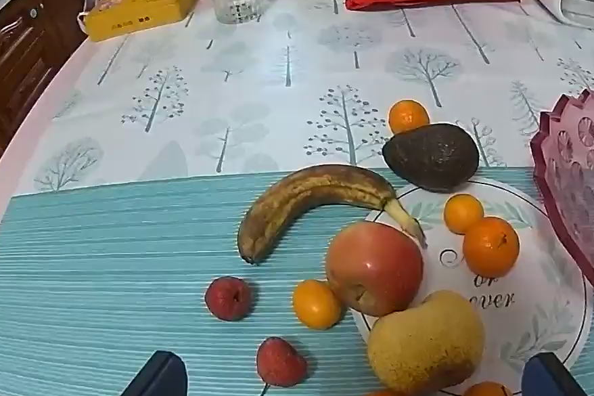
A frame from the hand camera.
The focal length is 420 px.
Which way should I slide the picture under the crop box to centre the yellow box located at (162, 3), left or right?
right
Applying a synthetic depth-of-field filter focused right near the lens, which would lose more detail, the dark avocado or the yellow pear?
the dark avocado
If the left and right halves of the photo were swapped, would the dark avocado end up in the left half?
yes
To push the dark avocado off the nearer of the photo's left and right edges, which side of it do I poke, right or left?
left
Pulling the yellow pear to centre it in the picture: is the leading edge its left or right side?
left
